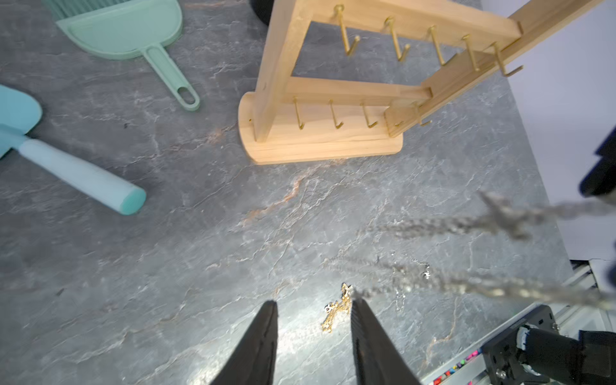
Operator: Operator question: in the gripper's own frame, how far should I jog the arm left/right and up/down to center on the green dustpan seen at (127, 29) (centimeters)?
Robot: left 21 and up 13
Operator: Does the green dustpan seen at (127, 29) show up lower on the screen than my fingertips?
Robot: no
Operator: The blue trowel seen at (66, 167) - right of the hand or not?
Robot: no
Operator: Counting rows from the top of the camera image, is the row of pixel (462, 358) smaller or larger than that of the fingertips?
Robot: larger
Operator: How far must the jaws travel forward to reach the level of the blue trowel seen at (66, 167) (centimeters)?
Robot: 11
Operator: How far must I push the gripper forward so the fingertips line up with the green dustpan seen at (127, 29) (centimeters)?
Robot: 23
